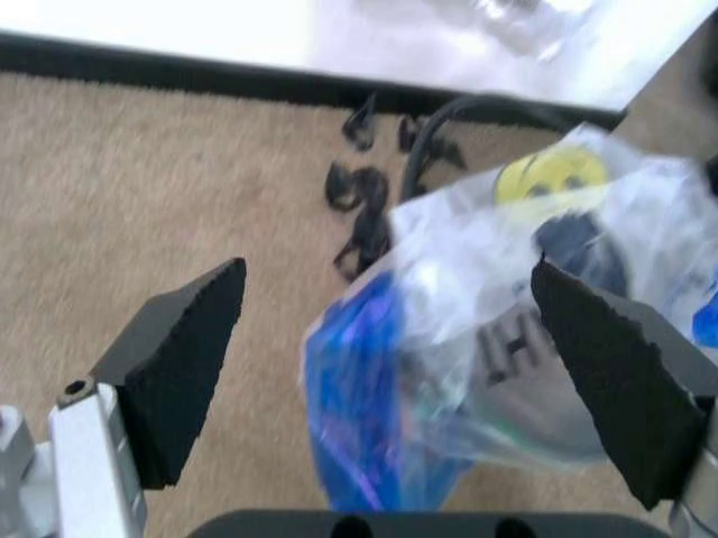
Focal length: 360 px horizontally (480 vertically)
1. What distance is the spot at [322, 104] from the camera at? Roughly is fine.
around 24 inches
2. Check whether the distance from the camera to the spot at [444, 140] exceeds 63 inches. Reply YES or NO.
NO
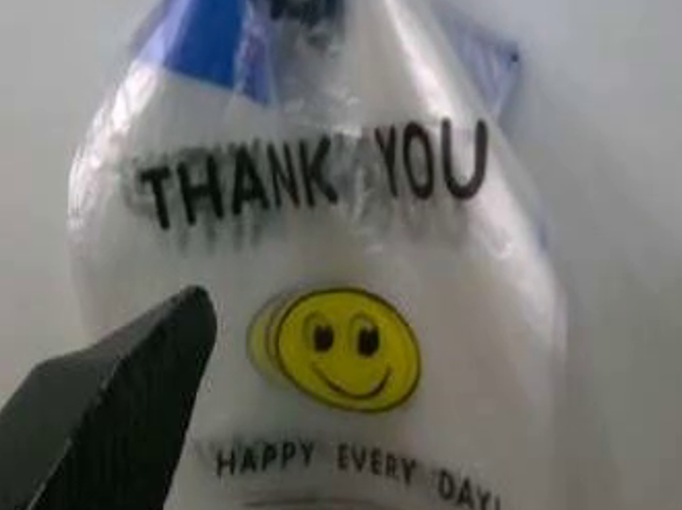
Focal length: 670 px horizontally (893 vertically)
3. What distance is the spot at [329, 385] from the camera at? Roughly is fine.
around 17 inches
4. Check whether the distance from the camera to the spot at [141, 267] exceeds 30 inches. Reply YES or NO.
NO
